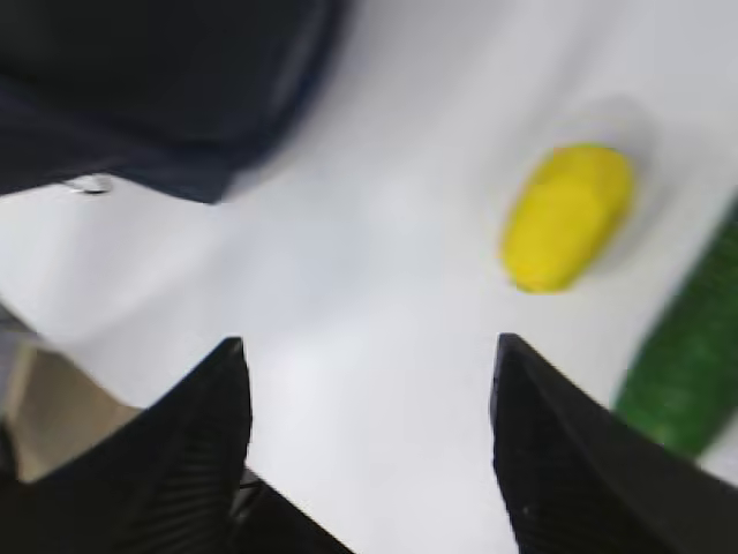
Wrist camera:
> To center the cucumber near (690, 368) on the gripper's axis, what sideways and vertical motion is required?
right by 122 millimeters and down by 53 millimeters
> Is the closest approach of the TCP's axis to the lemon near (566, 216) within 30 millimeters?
no
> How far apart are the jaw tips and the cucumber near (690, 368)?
152 millimeters
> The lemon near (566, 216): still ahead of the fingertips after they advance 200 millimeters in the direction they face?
no
